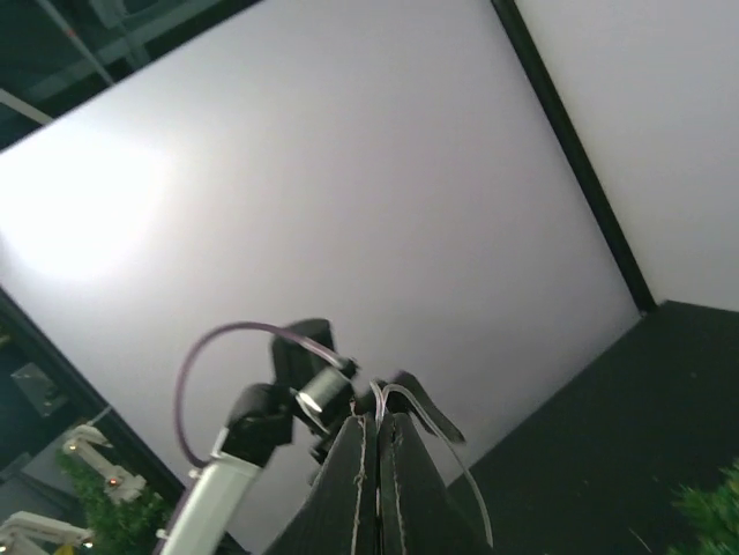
Based on this photo, what's the distance between the spot at pixel (694, 421) and the spot at pixel (427, 54) in metres?
Answer: ~0.775 metres
i need the depth for the spot at pixel (427, 54)
I need it in metres.
Answer: ~0.830 metres
What's the camera's distance to the spot at pixel (732, 302) in metres?
Answer: ~0.864 metres
The spot at pixel (31, 257) is how far from the camera in metres?
Answer: ~0.674 metres
